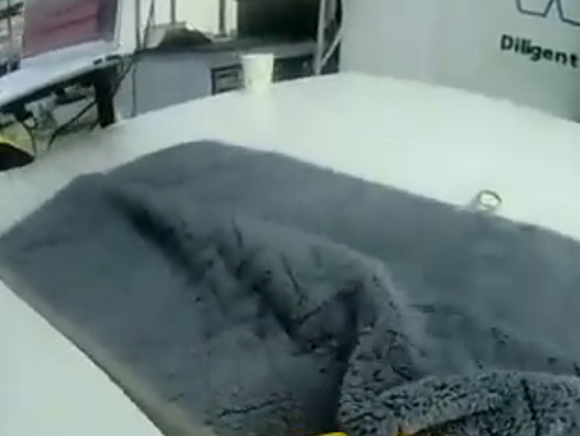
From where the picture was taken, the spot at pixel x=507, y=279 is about 228 mm away.
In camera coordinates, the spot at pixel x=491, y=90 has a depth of 2318 mm.
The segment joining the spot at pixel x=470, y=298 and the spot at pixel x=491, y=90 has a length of 2600 mm.
